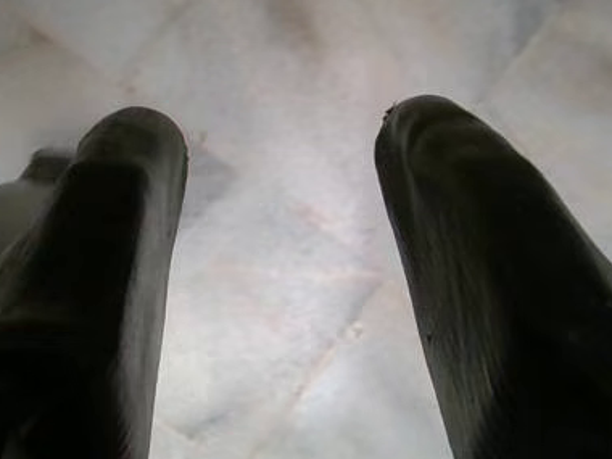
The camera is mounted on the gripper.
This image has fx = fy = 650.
Question: Along the viewing direction, how far away is the point at <203, 318>, in meters? A rough figure will do.
Answer: 0.64

Question: i need the depth for the point at <319, 458>
Report lengths in meters. A rough figure will do.
Answer: 0.69

Question: Is the point at <10, 97> nearer to the camera than the point at <382, 409>, or the other way round?
Answer: point at <10, 97>

Question: What depth does the camera see the point at <425, 37> at, in meters? A rough figure will do.
Answer: 0.62

Question: Please determine how far apart the point at <322, 163> and the point at <382, 409> are. Report lengths in meters. A rough figure will do.
Answer: 0.26

Question: What is the depth value of the point at <405, 87>, in meters? A rough figure will do.
Answer: 0.62

